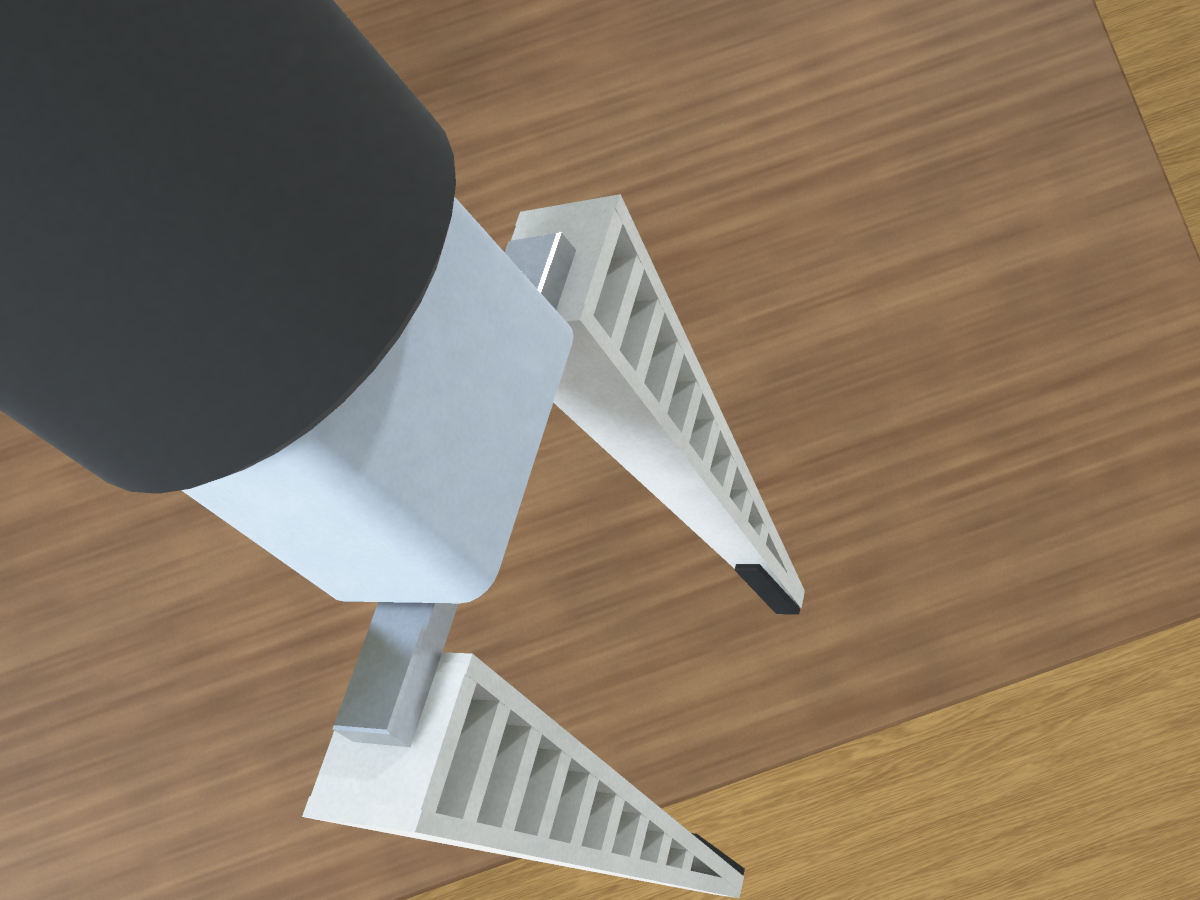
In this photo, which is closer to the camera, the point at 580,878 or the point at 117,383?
the point at 117,383

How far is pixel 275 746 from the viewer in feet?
1.95

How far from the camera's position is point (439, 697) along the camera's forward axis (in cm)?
21.3

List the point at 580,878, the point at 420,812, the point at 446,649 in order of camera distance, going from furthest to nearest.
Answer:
the point at 580,878
the point at 446,649
the point at 420,812

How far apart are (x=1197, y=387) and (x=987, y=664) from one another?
0.15m

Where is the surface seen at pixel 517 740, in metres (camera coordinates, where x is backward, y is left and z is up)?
(-0.228, 0.013, -0.046)

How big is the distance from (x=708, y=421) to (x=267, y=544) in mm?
106

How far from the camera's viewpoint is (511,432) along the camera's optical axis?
215mm

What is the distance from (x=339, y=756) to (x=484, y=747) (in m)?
0.02

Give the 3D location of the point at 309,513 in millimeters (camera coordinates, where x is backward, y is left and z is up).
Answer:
(-196, 40, -9)

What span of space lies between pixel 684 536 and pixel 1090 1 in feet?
0.98

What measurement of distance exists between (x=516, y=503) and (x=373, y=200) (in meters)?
0.06

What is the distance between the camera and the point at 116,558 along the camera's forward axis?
60.5 centimetres

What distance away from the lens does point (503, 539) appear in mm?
212

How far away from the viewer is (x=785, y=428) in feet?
2.01

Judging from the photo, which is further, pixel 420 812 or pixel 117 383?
pixel 420 812

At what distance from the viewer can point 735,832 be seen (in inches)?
54.35

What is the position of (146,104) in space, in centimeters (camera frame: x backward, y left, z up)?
(-14.5, 4.6, 3.5)

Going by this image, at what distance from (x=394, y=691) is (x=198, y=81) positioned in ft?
0.32

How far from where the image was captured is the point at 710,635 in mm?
600

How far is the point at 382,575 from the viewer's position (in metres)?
0.21

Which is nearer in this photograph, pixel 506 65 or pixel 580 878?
pixel 506 65

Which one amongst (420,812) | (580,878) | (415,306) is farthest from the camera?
(580,878)
